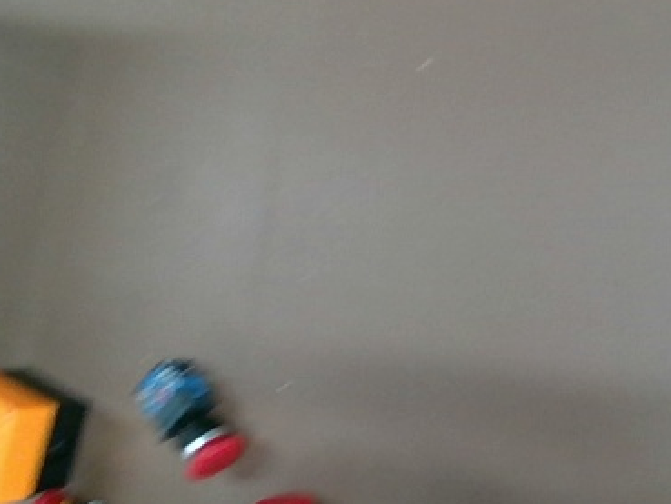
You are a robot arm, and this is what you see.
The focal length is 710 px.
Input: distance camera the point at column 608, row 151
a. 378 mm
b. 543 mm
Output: a.
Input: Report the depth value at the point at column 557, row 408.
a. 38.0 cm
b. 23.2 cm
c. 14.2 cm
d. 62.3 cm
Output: a.
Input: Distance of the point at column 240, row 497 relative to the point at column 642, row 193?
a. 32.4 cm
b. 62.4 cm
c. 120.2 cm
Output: a.
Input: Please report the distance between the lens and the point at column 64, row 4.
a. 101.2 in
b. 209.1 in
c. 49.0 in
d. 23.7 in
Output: d.
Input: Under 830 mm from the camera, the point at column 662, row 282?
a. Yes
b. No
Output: a.
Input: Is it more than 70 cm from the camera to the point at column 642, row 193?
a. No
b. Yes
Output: a.
